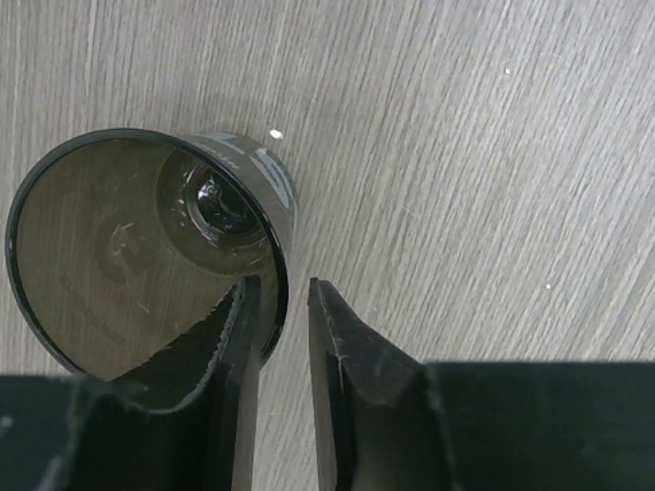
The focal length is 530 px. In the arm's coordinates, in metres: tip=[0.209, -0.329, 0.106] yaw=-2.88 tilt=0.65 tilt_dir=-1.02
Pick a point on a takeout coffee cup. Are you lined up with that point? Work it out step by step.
Takeout coffee cup: pixel (120, 262)
Spot straight below the gripper: (283, 288)
Error right in the picture: about -0.071 m
Error up in the picture: about -0.009 m (as if seen from straight overhead; perspective puts the point's pixel above the landing spot)
Picture right, in the arm's axes = (cos(yaw), sin(yaw)) = (cos(-2.88), sin(-2.88)) = (-0.966, -0.259)
Picture up, in the arm's axes = (-sin(yaw), cos(yaw)) = (0.259, -0.966)
Move = error right * picture right + error up * picture up = -0.071 * (-0.966, -0.259) + (-0.009) * (0.259, -0.966) = (0.066, 0.027) m
Goal = tip + move = (0.209, -0.329) + (0.066, 0.027) = (0.275, -0.302) m
Length of the move = sqrt(0.066^2 + 0.027^2) = 0.071 m
Lined up (within 0.02 m)? 0.071 >= 0.02, so no
